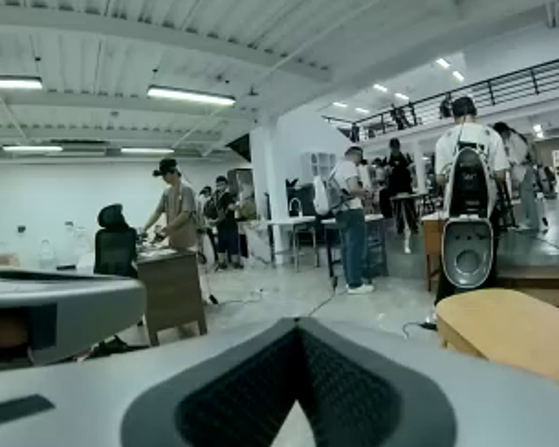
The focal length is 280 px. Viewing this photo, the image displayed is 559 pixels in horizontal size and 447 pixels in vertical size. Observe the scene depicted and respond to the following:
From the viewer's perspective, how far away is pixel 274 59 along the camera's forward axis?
2.997 m

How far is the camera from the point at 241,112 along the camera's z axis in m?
4.876

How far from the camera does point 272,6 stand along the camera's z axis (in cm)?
211.4

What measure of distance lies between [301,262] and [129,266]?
3.114 meters

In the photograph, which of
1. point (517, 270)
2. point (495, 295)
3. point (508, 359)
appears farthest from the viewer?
point (517, 270)

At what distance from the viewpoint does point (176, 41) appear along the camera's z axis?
7.604 ft

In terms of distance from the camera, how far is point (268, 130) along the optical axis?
481.7 cm

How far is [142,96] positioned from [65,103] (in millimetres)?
1157

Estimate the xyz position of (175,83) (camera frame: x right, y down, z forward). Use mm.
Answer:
(-1524, -1958, 3519)

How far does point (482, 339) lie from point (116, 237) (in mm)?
2350

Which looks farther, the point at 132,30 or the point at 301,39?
the point at 301,39

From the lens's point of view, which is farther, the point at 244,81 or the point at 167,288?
the point at 244,81

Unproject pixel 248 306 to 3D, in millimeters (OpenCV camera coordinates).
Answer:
(-338, 908, 3009)

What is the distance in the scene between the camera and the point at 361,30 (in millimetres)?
2567

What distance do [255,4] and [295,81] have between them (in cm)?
187.8

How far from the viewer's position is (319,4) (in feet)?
6.955

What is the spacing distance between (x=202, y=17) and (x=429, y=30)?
240.5 cm

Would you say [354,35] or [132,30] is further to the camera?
[354,35]

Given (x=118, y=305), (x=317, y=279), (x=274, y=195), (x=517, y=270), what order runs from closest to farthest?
(x=118, y=305), (x=517, y=270), (x=317, y=279), (x=274, y=195)

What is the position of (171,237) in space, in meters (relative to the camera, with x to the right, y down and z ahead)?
(-1.110, 0.158, 2.795)

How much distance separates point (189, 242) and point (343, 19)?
111.19 inches

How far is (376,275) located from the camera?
3.411 m

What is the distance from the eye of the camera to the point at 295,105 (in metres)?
4.220
